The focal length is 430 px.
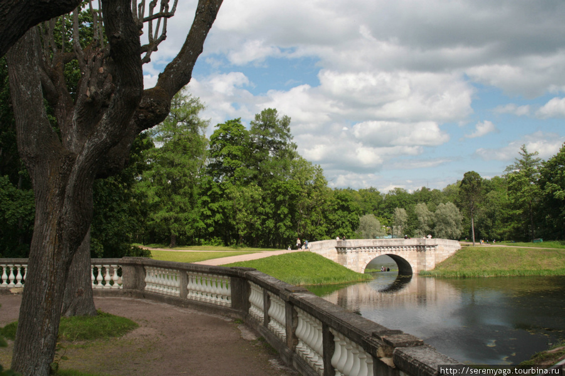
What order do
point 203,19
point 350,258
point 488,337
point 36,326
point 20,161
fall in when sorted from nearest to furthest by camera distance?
point 36,326 < point 203,19 < point 20,161 < point 488,337 < point 350,258

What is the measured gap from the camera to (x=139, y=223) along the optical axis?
17656mm

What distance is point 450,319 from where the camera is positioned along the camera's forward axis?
21953 millimetres

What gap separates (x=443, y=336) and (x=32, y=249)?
1836 centimetres

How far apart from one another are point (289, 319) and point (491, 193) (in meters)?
73.8

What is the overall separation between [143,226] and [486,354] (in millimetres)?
15016

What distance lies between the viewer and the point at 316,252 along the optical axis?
118ft

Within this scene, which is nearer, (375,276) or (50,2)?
(50,2)

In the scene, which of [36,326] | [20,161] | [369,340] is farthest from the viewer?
[20,161]

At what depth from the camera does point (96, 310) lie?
7.03m

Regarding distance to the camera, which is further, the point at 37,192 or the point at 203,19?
the point at 203,19

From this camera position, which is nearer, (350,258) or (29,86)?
(29,86)

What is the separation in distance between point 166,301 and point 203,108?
3391cm

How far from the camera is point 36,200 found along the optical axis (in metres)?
4.21

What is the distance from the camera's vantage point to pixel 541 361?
12.5 metres

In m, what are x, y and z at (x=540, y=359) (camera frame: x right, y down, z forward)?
(7.60, 5.05, 12.77)

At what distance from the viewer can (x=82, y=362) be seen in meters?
4.86

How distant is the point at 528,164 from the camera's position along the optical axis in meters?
61.1

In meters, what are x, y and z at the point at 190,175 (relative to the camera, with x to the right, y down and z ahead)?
(-8.41, -1.12, 39.69)

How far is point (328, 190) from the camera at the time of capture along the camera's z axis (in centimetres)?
4844

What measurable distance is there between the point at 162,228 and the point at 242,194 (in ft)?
25.8

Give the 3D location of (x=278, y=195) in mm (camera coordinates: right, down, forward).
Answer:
(-411, 790, 43688)

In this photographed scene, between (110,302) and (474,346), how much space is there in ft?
47.4
